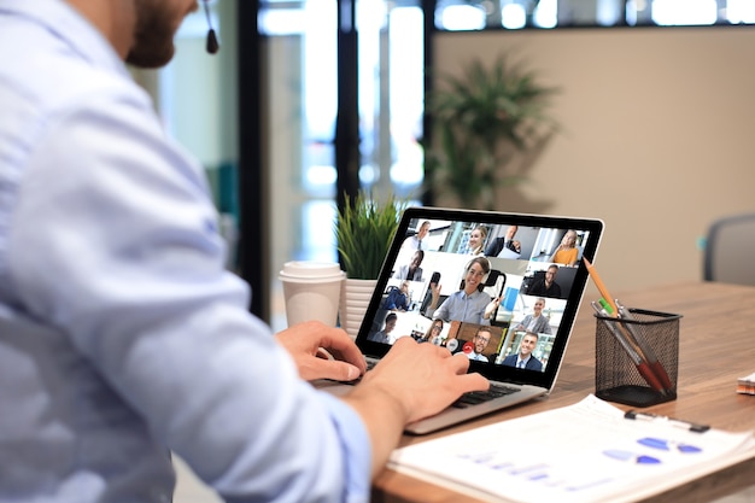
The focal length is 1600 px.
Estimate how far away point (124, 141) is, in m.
1.403
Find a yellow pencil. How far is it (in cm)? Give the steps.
Pixel: (601, 287)
Endpoints: (583, 257), (618, 315)
Span in pixels = sqrt((618 - 583)^2 + (315 - 257)^2) = 68 px
Actual span: about 8.1 cm
Distance = focal length * actual span / span in pixels = 1600 * 8.1 / 68 = 190.6 cm
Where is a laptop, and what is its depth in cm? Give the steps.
Pixel: (461, 303)
Endpoints: (319, 385), (593, 257)
Span in pixels = sqrt((593 - 319)^2 + (385 - 257)^2) = 302 px
Actual span: about 37.7 cm
Distance = focal length * actual span / span in pixels = 1600 * 37.7 / 302 = 199.7 cm
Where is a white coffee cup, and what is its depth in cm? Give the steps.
Pixel: (311, 291)
Endpoints: (306, 261), (317, 320)
Span in pixels = sqrt((317 - 306)^2 + (320 - 261)^2) = 60 px
Actual span: about 8.2 cm
Distance = focal length * actual span / span in pixels = 1600 * 8.2 / 60 = 218.7 cm
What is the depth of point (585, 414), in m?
1.830
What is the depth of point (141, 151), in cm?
141.0
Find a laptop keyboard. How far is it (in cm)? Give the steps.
Pixel: (484, 396)
Endpoints: (451, 404), (519, 389)
Span in pixels = sqrt((519 - 451)^2 + (404 - 389)^2) = 70 px
Actual span: about 8.1 cm
Distance = focal length * actual span / span in pixels = 1600 * 8.1 / 70 = 185.1 cm
